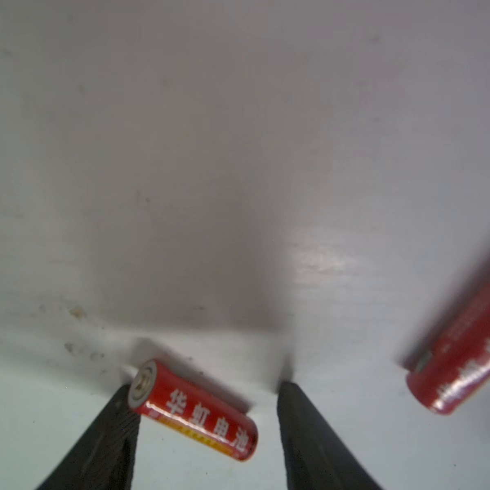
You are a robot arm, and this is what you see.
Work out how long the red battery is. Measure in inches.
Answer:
Somewhere around 1.9 inches.
